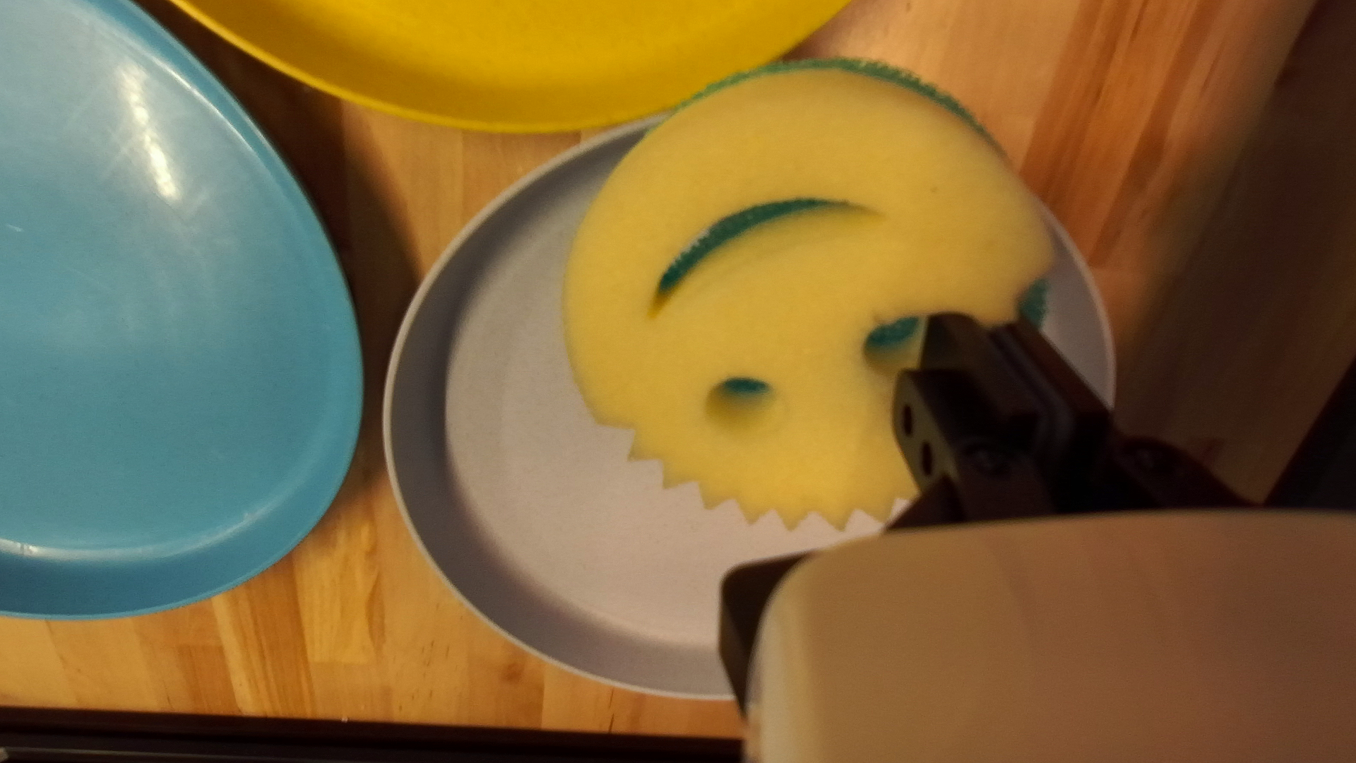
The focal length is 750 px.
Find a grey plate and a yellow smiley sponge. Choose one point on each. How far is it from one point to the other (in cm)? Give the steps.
Grey plate: at (586, 554), depth ≈ 30.8 cm
Yellow smiley sponge: at (812, 215), depth ≈ 14.2 cm
Gap across the image ≈ 12.1 cm
Depth gap = 30.8 - 14.2 = 16.6 cm
Total distance = sqrt(gap across the image^2 + depth gap^2) = sqrt(12.1^2 + 16.6^2) = 20.5 cm
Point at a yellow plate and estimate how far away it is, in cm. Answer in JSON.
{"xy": [482, 64], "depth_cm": 21.3}
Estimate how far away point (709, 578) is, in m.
0.317
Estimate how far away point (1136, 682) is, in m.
0.063
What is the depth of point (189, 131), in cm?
22.0
